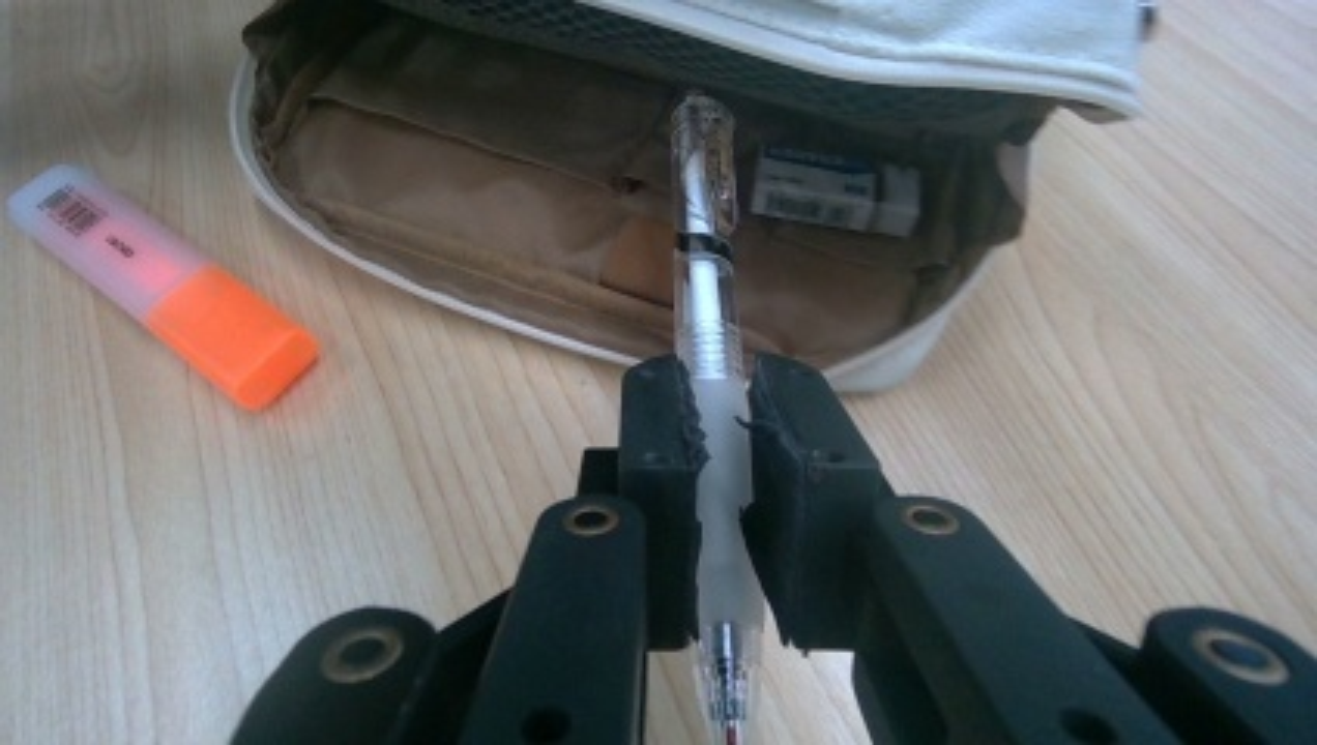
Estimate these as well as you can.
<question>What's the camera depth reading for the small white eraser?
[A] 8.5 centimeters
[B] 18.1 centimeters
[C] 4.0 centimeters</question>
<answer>[B] 18.1 centimeters</answer>
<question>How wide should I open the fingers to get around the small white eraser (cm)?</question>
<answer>1.8 centimeters</answer>
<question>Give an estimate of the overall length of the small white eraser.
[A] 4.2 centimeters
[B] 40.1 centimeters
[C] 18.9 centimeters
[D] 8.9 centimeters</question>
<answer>[A] 4.2 centimeters</answer>
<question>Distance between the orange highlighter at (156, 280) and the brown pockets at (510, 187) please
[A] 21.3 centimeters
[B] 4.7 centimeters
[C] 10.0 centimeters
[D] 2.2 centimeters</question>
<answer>[C] 10.0 centimeters</answer>
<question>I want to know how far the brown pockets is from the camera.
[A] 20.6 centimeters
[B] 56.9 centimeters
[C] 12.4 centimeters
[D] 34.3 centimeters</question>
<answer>[A] 20.6 centimeters</answer>
